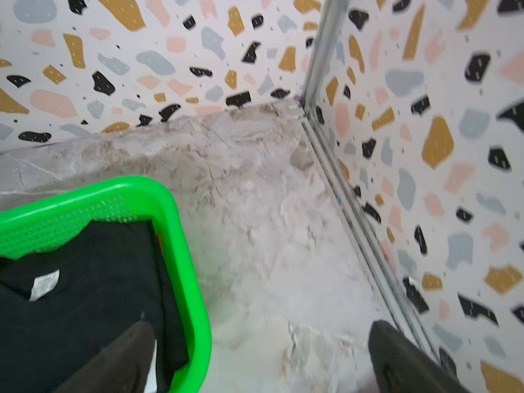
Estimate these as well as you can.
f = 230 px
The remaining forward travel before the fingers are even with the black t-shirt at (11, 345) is 10.5 cm.
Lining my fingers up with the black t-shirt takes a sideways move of 29.1 cm to the left.
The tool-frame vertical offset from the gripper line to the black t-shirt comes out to 17.2 cm down.
